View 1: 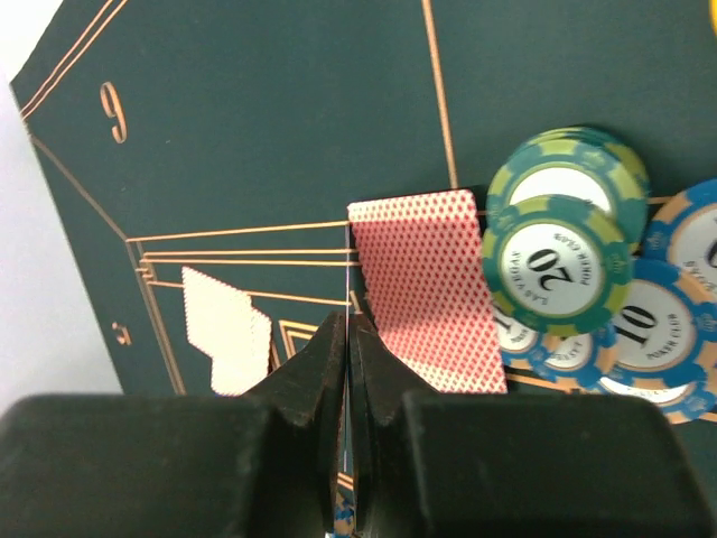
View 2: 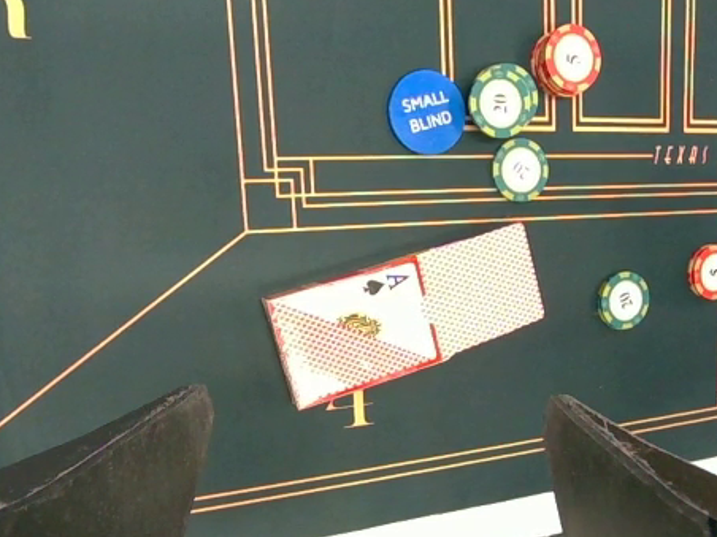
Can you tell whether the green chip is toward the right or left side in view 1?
Right
